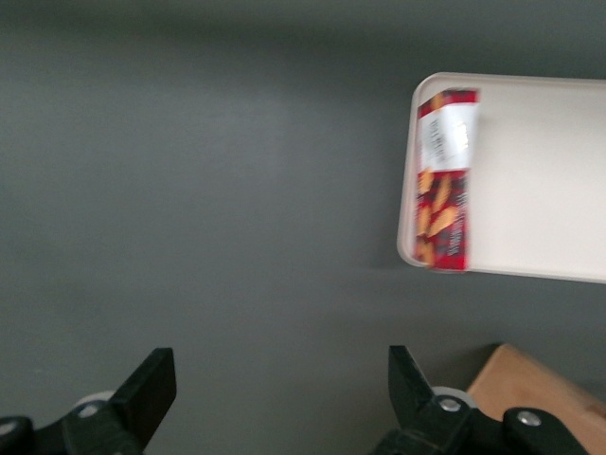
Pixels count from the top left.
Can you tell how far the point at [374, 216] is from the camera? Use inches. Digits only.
21.1
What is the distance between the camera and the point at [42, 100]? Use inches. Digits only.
21.9
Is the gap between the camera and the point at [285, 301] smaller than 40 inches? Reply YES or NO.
YES
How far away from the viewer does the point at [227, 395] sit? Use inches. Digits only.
23.3
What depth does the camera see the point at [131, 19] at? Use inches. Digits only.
20.9
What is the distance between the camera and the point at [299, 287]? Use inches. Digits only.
22.0
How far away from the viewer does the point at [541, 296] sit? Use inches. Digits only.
20.9
